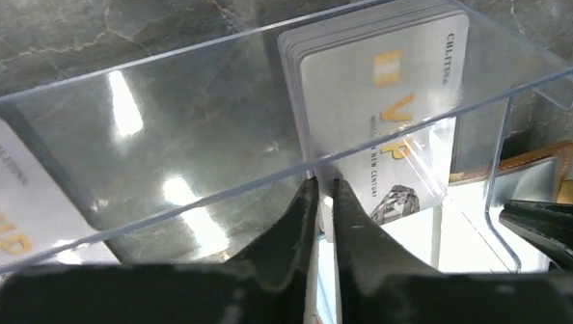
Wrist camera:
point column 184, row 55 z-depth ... 12.6 centimetres
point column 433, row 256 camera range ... 22.9 centimetres
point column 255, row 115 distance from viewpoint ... 14.6 centimetres
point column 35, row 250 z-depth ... 15.3 centimetres
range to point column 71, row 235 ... 15.5 centimetres
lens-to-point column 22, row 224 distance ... 14.6 centimetres
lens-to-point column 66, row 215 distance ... 14.9 centimetres
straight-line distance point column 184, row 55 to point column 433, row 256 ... 17.4 centimetres
